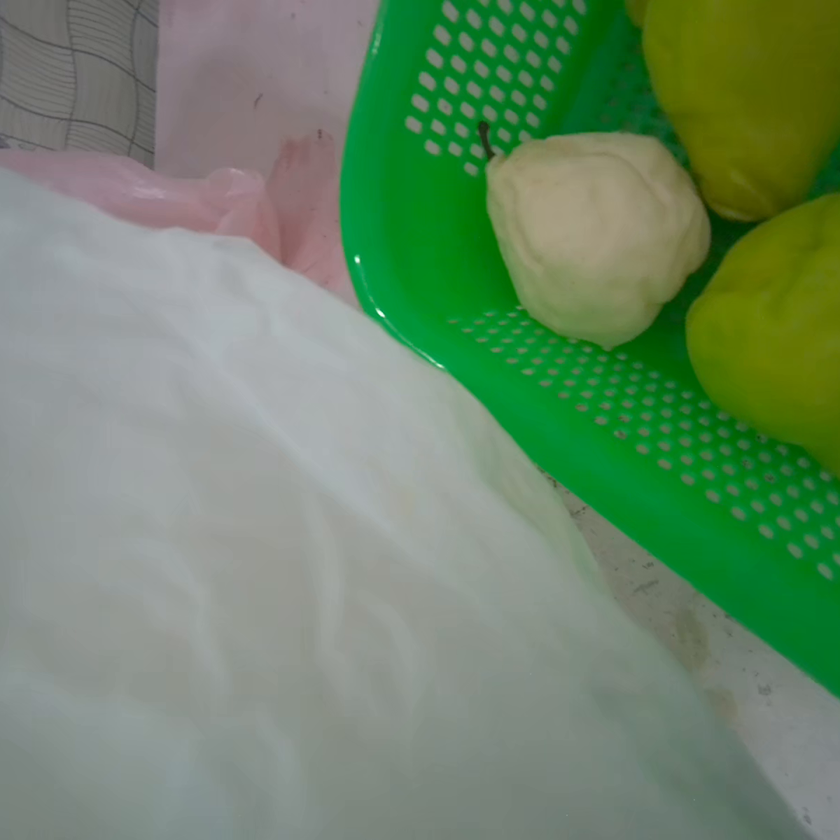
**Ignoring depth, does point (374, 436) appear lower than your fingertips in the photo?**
nope

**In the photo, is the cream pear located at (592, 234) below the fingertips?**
nope

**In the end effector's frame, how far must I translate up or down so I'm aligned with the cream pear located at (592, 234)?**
up: 6.7 cm

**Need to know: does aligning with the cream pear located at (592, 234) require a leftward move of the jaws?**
nope

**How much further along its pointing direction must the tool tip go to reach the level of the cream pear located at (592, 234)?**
10.3 cm

